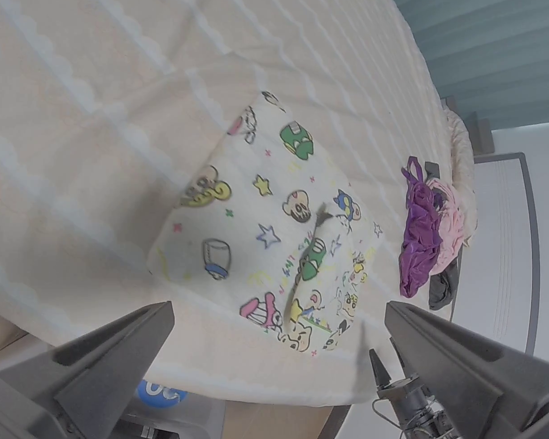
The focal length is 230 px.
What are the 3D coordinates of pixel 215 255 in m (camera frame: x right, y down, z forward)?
(-0.046, 0.028, 0.180)

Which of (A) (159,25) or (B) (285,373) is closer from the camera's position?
(A) (159,25)

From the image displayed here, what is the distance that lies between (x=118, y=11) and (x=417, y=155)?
0.763 meters

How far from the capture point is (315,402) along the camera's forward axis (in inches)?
13.12

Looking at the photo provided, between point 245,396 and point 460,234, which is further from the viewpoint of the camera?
point 460,234

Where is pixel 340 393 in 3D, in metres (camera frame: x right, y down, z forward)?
(0.119, 0.325, 0.370)

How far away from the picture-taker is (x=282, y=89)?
0.891 feet

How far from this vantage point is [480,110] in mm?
1248

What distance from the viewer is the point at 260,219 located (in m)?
0.208

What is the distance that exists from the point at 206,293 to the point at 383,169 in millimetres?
422

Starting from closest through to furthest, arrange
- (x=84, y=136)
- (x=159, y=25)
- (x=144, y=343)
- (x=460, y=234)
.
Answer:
(x=144, y=343) → (x=84, y=136) → (x=159, y=25) → (x=460, y=234)

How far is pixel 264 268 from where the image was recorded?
20.9 cm

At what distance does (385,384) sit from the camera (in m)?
0.362

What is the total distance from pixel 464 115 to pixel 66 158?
7.065 feet

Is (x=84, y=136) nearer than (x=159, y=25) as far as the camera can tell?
Yes

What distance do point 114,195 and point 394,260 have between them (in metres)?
0.526

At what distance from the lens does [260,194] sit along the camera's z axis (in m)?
0.211

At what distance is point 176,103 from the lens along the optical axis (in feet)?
0.618

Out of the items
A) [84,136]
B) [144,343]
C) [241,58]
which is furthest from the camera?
[241,58]

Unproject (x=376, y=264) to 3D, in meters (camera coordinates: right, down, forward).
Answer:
(0.200, 0.091, 0.434)

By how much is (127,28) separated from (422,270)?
691 millimetres

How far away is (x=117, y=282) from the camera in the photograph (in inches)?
6.41

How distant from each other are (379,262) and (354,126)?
26.7cm
